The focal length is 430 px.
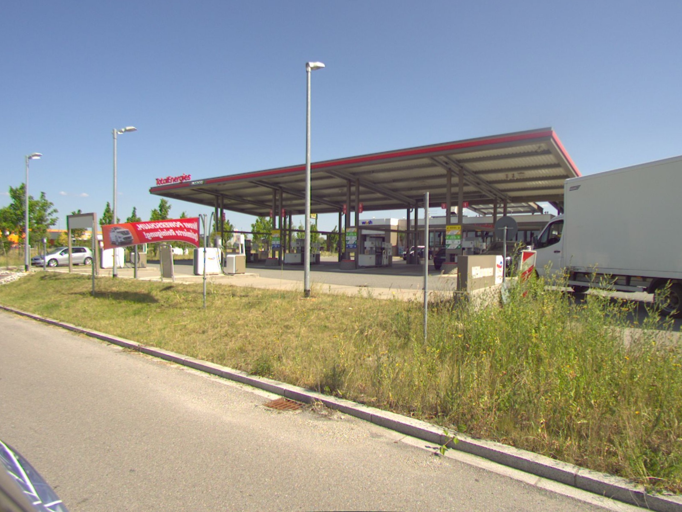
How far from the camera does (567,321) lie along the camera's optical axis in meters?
4.89

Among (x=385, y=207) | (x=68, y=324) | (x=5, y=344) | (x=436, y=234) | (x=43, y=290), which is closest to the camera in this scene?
(x=5, y=344)

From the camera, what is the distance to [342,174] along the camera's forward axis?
26071mm

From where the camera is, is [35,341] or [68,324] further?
[68,324]

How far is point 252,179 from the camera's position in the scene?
28.9m

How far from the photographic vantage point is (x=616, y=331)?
444 centimetres

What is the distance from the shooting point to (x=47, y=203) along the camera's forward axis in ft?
136

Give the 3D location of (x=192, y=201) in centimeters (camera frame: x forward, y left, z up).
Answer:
(4023, 1383, 497)

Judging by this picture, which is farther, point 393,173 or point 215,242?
point 393,173

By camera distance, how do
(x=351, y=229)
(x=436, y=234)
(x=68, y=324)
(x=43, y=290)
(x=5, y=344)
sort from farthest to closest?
(x=436, y=234) → (x=351, y=229) → (x=43, y=290) → (x=68, y=324) → (x=5, y=344)

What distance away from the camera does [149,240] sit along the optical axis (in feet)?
38.9

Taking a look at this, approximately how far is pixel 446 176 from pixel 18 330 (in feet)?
71.7

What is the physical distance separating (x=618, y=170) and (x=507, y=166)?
1394 centimetres

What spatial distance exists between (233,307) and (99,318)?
3.56 meters

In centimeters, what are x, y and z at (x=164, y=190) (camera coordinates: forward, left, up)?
(3555, 1447, 528)

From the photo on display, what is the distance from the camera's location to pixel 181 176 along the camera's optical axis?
34.0 m

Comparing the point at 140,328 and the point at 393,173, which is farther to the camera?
the point at 393,173

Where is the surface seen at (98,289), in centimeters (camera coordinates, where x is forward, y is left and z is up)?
(1329, 742, -99)

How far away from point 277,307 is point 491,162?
57.7ft

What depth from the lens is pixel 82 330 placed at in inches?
358

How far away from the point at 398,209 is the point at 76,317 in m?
28.3

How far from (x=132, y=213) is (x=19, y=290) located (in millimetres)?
38724

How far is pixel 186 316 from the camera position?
928 cm
